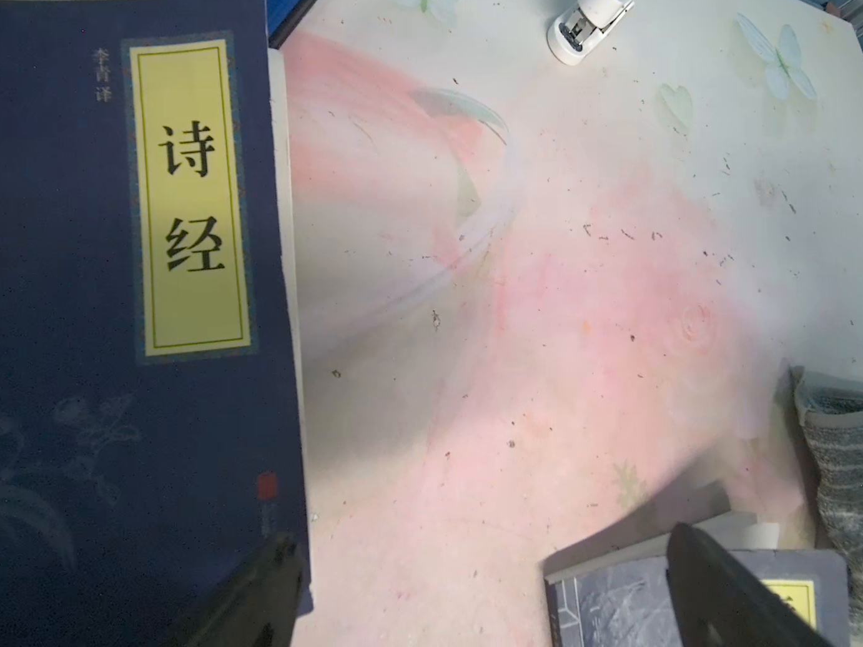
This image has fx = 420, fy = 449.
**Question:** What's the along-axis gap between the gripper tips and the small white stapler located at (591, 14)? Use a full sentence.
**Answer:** Along where the gripper points, the separation between its tips and the small white stapler located at (591, 14) is 21.0 centimeters.

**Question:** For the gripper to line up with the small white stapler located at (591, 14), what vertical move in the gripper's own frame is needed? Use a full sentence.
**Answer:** Relative to where the jaws point in the wrist view, the small white stapler located at (591, 14) is 11.4 centimeters up.

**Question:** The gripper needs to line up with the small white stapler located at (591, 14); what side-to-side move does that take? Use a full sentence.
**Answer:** The off-center distance of the small white stapler located at (591, 14) from the gripper centerline is 5.9 centimeters right.

